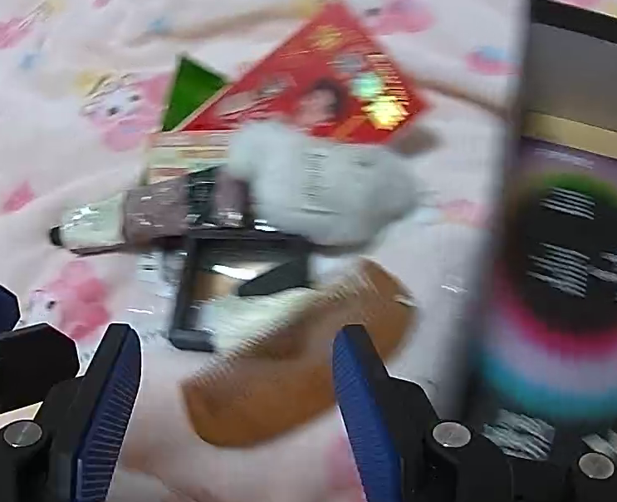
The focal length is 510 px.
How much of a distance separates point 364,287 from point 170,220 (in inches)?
4.79

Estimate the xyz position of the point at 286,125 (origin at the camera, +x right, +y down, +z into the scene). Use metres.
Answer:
(-0.012, -0.075, 0.299)

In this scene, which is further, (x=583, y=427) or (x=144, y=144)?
(x=144, y=144)

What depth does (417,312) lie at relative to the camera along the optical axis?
0.272m

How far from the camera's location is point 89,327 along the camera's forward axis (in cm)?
29.4

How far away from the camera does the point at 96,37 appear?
405 millimetres

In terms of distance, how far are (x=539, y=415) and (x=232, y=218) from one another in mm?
194

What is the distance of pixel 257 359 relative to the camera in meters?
0.259

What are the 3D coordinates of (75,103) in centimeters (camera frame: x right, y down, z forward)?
(-18.6, -11.7, 36.9)

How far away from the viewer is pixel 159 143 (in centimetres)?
31.9

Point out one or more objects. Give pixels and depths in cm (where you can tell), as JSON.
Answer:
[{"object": "red packet", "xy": [315, 92], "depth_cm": 30.1}, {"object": "green card", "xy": [192, 87], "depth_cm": 33.0}, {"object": "brown wooden comb", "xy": [300, 366], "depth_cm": 25.8}, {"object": "dark booklet", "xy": [565, 265], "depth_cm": 23.1}, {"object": "black-framed mirror", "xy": [232, 290]}]

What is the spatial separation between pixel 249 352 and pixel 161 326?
0.206 ft

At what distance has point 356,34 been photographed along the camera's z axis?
29.7 centimetres

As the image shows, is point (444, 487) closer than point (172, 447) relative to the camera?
Yes

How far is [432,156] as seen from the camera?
312mm

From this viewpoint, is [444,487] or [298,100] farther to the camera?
[298,100]

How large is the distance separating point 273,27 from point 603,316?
0.315m

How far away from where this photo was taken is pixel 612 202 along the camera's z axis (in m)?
0.239
